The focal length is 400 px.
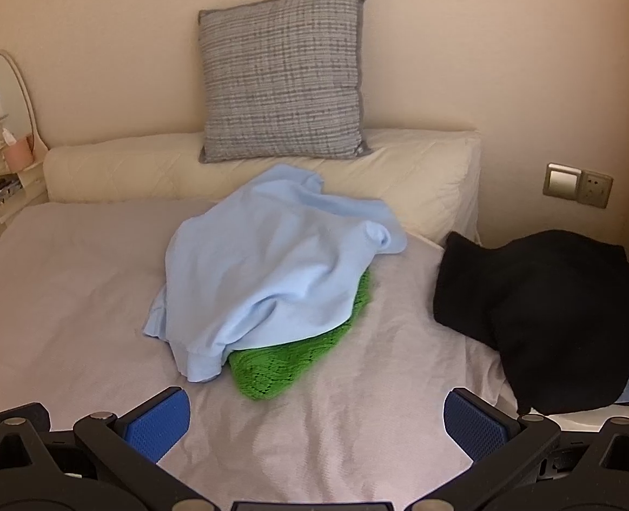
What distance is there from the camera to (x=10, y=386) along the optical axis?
22.89 inches

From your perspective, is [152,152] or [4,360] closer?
[4,360]

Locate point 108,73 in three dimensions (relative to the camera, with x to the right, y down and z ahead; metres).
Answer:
(-0.648, -0.606, 1.089)

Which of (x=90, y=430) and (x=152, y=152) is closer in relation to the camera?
(x=90, y=430)

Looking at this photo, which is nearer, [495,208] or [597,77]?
[597,77]

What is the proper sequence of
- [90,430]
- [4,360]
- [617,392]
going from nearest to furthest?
[90,430], [617,392], [4,360]

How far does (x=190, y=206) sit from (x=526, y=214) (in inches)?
31.85

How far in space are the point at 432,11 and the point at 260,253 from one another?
0.610 metres

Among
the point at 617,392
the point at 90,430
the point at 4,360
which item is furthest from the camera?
the point at 4,360

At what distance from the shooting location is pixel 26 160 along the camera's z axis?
139.7cm

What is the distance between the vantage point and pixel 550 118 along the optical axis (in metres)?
0.738

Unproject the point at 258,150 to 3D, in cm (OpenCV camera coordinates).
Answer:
(-12.4, -23.9, 88.7)

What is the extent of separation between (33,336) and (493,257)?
3.039 feet

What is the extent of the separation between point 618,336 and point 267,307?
557 millimetres

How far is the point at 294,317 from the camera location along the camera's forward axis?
56.1cm

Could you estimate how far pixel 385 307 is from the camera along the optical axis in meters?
0.644

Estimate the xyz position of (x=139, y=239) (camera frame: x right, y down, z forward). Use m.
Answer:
(-0.406, -0.046, 0.883)

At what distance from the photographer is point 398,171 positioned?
0.801m

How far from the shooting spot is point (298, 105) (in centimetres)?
79.4

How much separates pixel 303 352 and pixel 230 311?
0.394ft

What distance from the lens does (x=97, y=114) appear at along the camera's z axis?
1.199 m

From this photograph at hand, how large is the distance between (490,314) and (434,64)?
53.3cm

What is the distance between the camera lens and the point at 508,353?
1.822 ft
